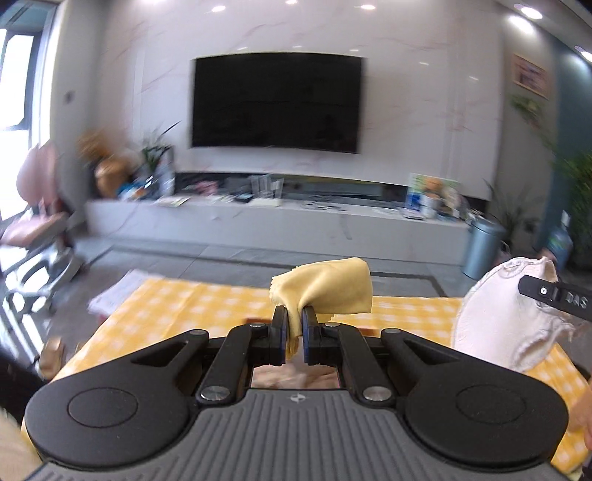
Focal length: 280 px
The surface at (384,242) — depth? ~1.65m
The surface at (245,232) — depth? ~1.69m
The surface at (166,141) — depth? ~1.71m
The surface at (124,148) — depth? ~1.73m
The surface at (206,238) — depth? ~1.73m
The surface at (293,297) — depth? ~0.14m
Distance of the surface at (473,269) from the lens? ~1.50m
